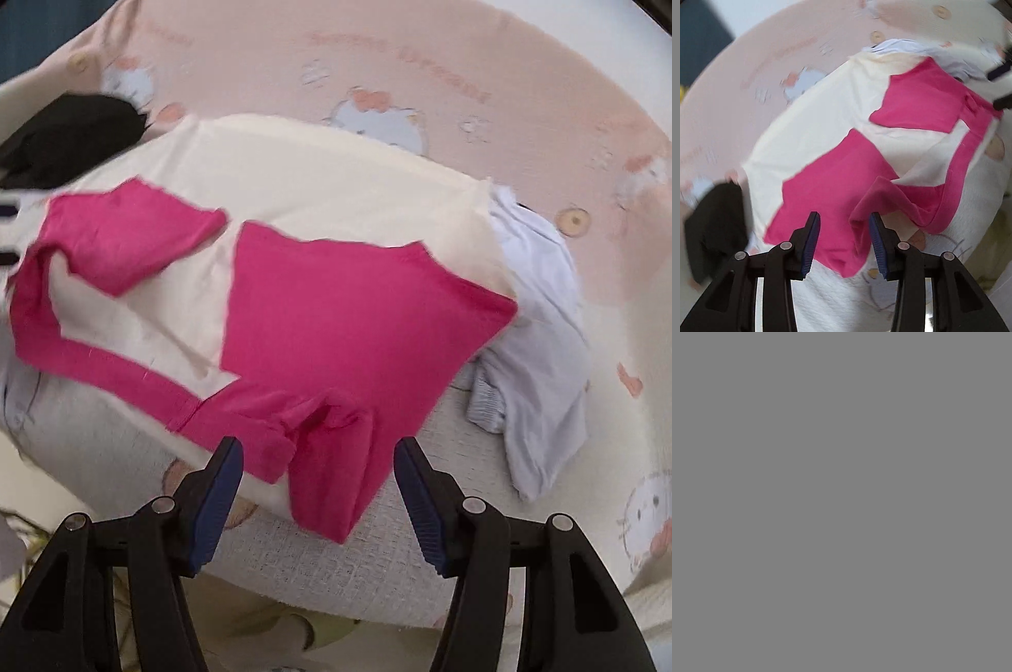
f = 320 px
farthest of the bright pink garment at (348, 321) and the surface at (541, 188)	the surface at (541, 188)
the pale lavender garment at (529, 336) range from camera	224 mm
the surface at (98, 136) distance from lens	306 mm
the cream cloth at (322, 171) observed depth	369 mm
